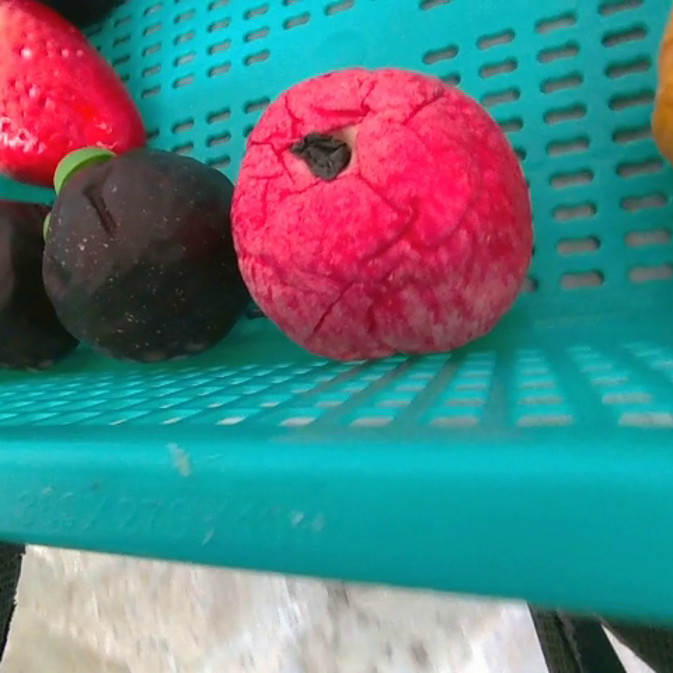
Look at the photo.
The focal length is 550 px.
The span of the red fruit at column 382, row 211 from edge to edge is 6.3 cm.
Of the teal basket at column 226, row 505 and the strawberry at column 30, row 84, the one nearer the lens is the teal basket.
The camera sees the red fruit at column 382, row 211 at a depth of 10.7 cm.
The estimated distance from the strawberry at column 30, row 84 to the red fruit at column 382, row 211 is 13.3 cm.
